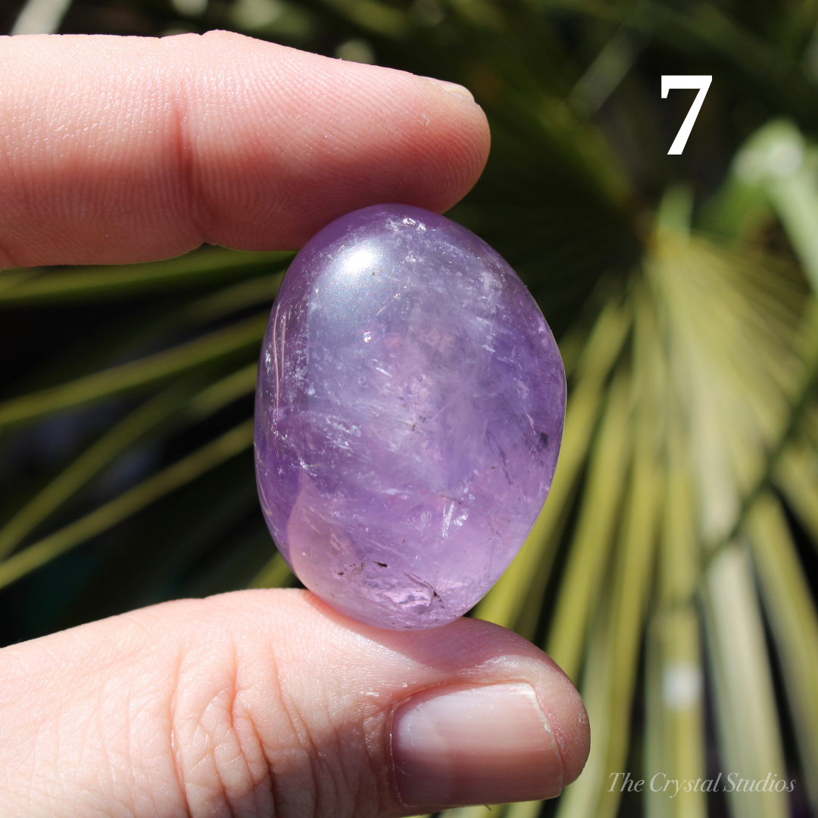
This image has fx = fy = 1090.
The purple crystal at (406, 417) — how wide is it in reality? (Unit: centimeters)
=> 2.8 cm.
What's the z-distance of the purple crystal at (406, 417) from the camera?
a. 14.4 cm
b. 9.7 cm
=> b.
